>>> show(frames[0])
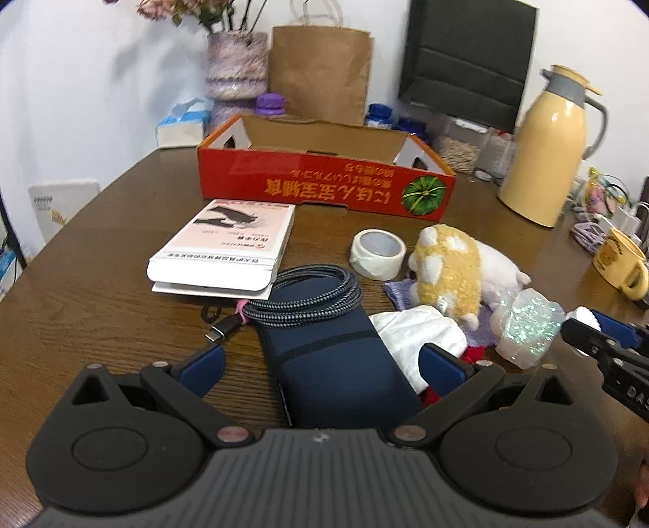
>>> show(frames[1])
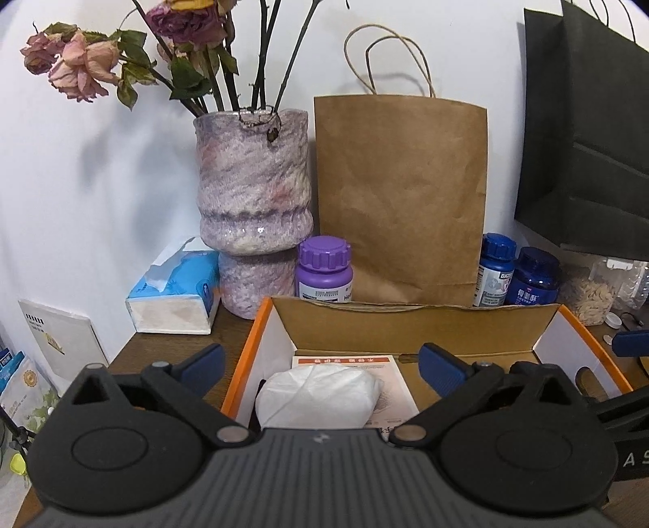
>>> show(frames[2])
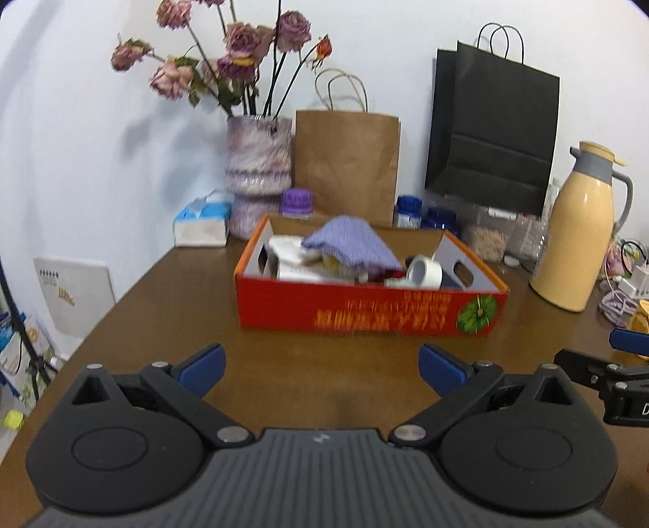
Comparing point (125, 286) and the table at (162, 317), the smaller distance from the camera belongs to the table at (162, 317).
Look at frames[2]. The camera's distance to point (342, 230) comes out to 14.4 inches.
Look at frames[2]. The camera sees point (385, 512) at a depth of 1.5 inches.
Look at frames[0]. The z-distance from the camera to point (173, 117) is 19.9 inches.
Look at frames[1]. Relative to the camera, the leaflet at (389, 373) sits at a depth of 9.8 inches.
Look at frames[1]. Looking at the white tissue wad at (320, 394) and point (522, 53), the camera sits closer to the white tissue wad at (320, 394).
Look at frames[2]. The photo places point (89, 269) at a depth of 29.0 inches.
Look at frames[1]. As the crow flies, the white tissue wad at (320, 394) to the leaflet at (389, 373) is 3.1 inches.
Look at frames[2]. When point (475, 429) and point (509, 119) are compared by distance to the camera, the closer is point (475, 429).
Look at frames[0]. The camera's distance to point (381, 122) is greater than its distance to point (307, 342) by 16.3 inches.
